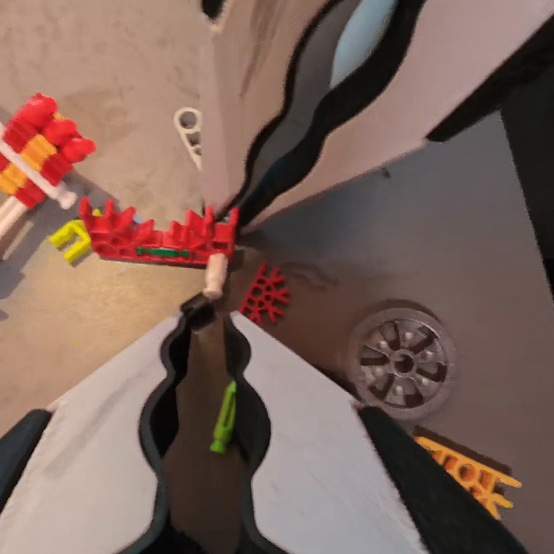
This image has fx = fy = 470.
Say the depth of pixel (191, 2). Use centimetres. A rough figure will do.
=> 19 cm
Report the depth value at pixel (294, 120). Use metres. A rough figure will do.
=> 0.19 m
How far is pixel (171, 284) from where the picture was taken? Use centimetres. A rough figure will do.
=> 16 cm
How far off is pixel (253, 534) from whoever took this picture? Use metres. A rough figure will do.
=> 0.06 m
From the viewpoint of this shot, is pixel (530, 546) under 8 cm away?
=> no
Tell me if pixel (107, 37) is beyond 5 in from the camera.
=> yes
